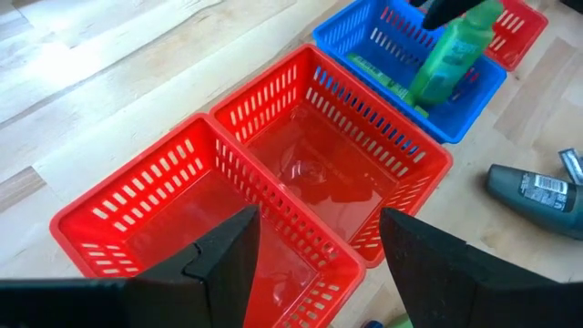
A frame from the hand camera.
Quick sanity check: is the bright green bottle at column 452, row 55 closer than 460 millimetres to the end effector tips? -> Yes
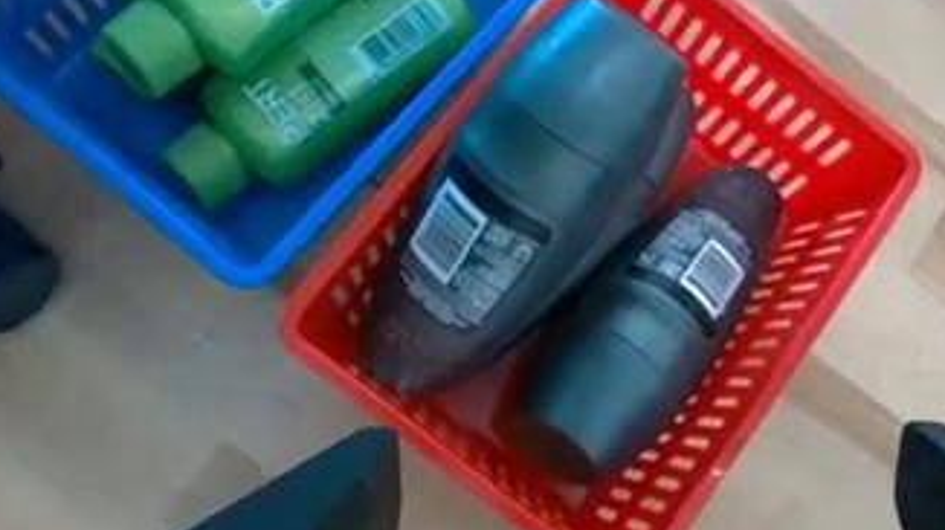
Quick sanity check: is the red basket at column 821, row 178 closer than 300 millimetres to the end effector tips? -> Yes
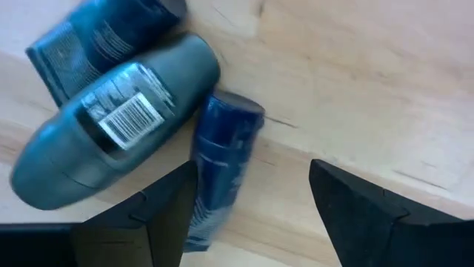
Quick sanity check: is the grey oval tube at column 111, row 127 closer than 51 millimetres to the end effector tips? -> No
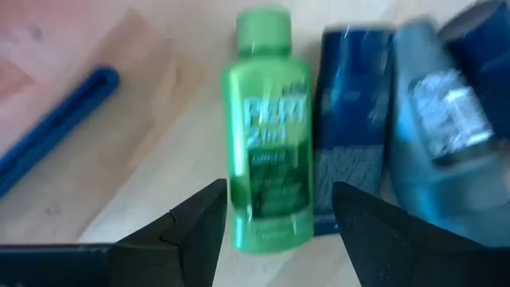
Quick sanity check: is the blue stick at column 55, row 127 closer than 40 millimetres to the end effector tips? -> No
